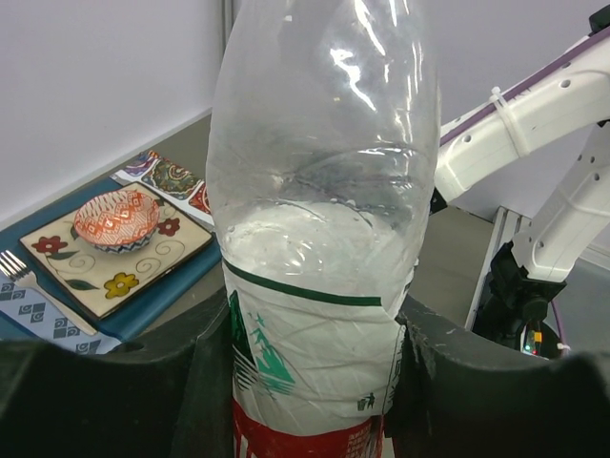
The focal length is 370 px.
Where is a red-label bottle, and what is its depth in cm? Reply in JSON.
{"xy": [315, 238], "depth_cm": 7.9}
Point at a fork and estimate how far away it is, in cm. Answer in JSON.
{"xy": [11, 264], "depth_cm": 53.4}
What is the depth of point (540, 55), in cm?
60.1
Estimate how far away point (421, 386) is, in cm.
7.3
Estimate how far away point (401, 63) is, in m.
0.077
